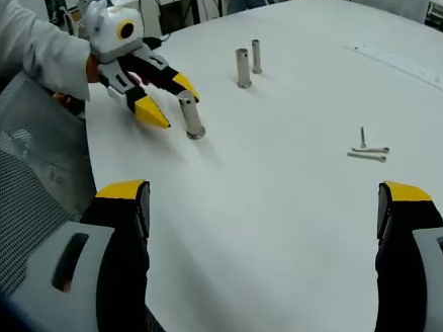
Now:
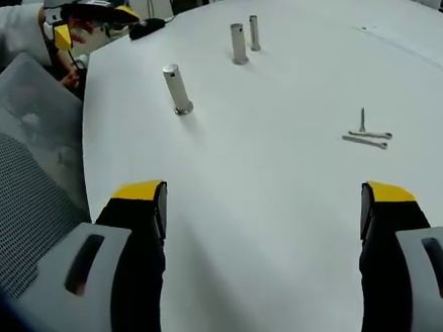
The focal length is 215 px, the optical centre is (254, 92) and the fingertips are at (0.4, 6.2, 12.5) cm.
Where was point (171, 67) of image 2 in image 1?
[187, 95]
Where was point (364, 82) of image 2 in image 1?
[361, 101]
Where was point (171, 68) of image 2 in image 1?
[187, 96]
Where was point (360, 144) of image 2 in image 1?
[362, 159]
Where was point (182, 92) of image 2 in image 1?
[196, 118]
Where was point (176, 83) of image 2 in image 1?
[190, 109]
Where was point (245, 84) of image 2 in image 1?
[251, 107]
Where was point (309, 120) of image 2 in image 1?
[315, 141]
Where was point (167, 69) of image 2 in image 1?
[183, 97]
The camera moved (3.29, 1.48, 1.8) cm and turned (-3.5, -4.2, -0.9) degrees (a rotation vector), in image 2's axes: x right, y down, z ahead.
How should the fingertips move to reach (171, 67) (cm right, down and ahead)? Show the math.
In image 1: (187, 95)
Lens distortion: small
Without the rotation = (187, 95) rotated by (3.5, 4.2, 0.9) degrees = (204, 81)
Disparity in x = 204 - 171 = 33 px
Pixels from centre = 204 - 254 = -50 px
Depth = (focal length * move right - pixels from centre * move ahead) / disparity = (215 * 3.29 - (-50) * 1.8) / 33 = (707.35 - (-90)) / 33 = 797.35 / 33 = 24.2 cm
Right of the camera ≈ -9.9 cm
Down from the camera ≈ -3.0 cm
From the fingertips = (right, down, depth) - fingertips = (-9.9, -3.0, 24.2) - (0.4, 6.2, 12.5) = (-10.3, -9.2, 11.7) cm
Between the fingers? no
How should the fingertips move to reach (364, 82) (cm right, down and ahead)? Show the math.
In image 1: (361, 101)
Lens distortion: large, but it mostly cancels out here
Without the rotation = (361, 101) rotated by (3.5, 4.2, 0.9) degrees = (381, 90)
Disparity in x = 381 - 364 = 17 px
Pixels from centre = 381 - 254 = 127 px
Depth = (focal length * move right - pixels from centre * move ahead) / disparity = (215 * 3.29 - 127 * 1.8) / 17 = (707.35 - 228.6) / 17 = 478.75 / 17 = 28.2 cm
Right of the camera ≈ 16.0 cm
Down from the camera ≈ -1.5 cm
From the fingertips = (right, down, depth) - fingertips = (16.0, -1.5, 28.2) - (0.4, 6.2, 12.5) = (15.6, -7.7, 15.7) cm
Between the fingers? no
